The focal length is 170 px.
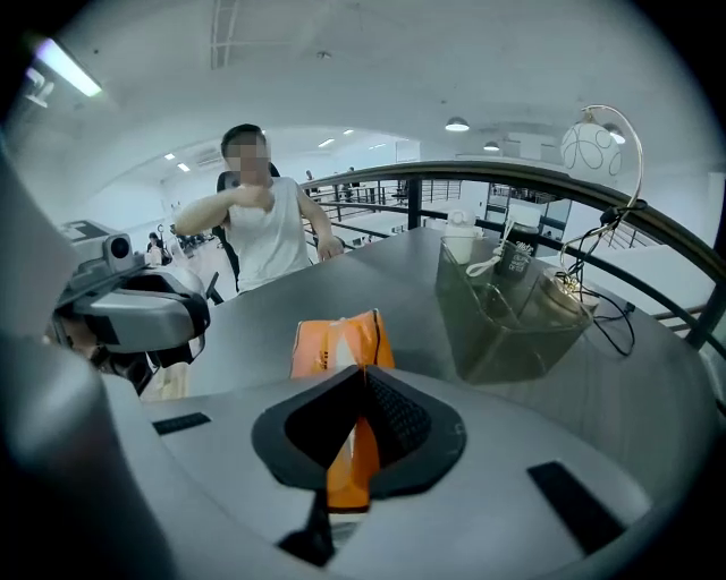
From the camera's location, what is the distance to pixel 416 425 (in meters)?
0.06

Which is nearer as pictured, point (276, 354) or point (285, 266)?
point (276, 354)

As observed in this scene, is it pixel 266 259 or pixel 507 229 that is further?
pixel 266 259

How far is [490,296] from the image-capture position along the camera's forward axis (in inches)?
11.52

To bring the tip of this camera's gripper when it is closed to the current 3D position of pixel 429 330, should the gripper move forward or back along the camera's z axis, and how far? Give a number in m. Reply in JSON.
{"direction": "forward", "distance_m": 0.124}

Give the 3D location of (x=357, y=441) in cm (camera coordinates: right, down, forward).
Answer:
(-0.4, 11.0, 9.7)

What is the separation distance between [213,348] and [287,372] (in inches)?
6.07

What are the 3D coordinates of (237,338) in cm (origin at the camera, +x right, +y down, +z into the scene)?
(-20.8, 8.7, 24.0)

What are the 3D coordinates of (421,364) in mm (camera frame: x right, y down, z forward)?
(69, 94, 188)

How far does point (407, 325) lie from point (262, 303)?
0.28 metres

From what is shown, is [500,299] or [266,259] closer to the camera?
[500,299]

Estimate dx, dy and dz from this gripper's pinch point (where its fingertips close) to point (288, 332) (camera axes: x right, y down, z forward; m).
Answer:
(-0.109, 0.019, 0.142)

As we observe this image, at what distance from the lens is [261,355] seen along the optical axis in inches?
8.36

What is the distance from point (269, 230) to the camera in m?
0.64

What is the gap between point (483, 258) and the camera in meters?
0.32

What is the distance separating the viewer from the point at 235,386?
0.17 metres

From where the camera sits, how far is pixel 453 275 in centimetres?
20.9

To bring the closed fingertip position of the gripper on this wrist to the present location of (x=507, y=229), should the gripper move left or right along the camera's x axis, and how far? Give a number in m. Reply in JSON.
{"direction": "right", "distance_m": 0.295}

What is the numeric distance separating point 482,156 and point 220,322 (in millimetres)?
7042

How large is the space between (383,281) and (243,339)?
28.0 cm

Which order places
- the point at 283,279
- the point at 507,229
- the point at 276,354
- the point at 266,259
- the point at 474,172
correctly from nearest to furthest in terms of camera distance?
the point at 276,354 → the point at 507,229 → the point at 283,279 → the point at 474,172 → the point at 266,259

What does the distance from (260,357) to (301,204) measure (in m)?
0.71

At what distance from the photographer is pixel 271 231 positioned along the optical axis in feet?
2.13

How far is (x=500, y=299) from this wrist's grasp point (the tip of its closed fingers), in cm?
32.1

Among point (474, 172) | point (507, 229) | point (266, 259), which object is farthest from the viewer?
point (266, 259)

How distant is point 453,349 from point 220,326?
0.39 m

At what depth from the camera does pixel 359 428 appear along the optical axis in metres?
0.10
